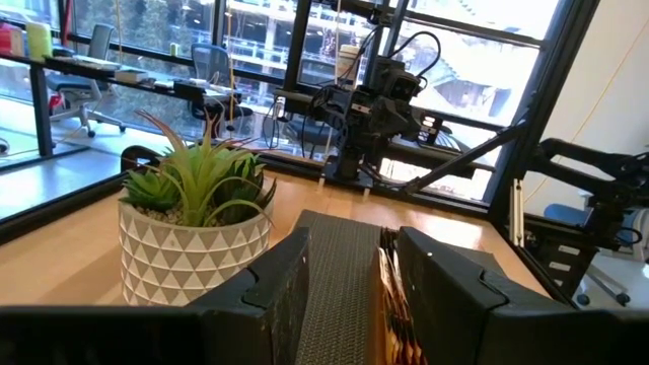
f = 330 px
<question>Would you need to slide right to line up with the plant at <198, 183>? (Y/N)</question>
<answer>N</answer>
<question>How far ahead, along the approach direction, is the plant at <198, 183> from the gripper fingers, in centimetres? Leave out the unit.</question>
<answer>17.5</answer>
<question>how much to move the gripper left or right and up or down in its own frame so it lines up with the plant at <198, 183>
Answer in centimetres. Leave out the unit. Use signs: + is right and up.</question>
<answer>-12.4, -4.0</answer>
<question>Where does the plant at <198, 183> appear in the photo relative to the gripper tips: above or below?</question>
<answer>above</answer>
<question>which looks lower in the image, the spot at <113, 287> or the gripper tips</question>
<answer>the spot at <113, 287></answer>
